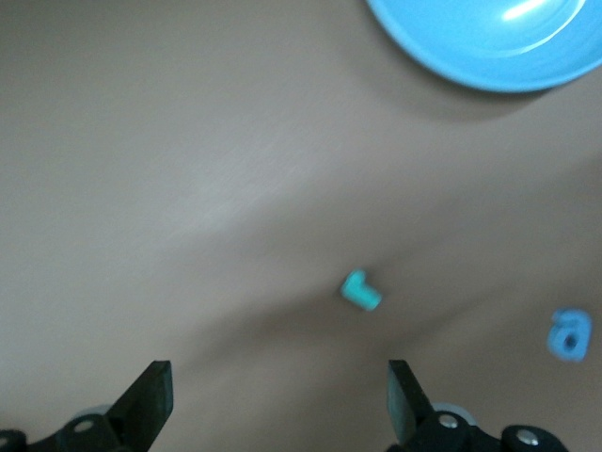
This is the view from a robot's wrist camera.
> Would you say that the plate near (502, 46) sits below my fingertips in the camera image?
no
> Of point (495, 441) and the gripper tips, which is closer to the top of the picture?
the gripper tips
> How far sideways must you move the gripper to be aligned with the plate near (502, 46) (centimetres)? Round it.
right: 14cm
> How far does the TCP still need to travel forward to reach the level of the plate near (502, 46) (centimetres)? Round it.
about 9cm
